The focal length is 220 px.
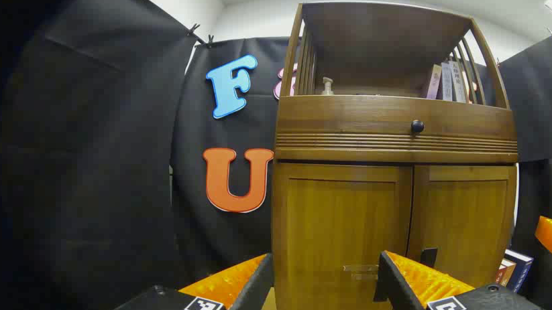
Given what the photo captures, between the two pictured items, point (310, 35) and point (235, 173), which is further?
point (235, 173)

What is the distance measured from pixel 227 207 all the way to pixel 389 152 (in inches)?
29.12

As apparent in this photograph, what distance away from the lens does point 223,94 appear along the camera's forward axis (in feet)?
3.085

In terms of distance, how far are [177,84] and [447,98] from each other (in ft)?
3.363

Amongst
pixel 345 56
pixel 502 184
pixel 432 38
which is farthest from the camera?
pixel 345 56

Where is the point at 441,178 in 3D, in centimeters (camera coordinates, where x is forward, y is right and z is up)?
(31.1, 30.6, -5.0)

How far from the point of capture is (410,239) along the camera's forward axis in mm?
321

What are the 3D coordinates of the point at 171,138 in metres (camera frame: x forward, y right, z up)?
(0.837, -0.451, 0.078)

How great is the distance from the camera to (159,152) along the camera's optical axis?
0.788m

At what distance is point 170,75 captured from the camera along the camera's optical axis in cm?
80.4

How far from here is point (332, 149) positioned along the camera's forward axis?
38.1 centimetres

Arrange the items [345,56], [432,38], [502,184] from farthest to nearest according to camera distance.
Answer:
[345,56] > [432,38] > [502,184]

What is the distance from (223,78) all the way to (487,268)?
123.7cm

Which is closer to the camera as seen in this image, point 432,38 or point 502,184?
point 502,184

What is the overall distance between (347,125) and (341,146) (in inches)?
1.85

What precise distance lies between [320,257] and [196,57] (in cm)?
111.2

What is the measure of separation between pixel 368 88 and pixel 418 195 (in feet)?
2.012

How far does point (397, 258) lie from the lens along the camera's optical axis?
0.110 m

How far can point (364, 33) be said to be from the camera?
0.583 metres

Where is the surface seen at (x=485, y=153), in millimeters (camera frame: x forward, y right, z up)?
(269, 402, 8)

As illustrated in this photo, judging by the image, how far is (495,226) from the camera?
0.244m

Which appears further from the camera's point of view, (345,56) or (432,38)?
(345,56)

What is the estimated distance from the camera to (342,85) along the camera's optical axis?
31.81 inches
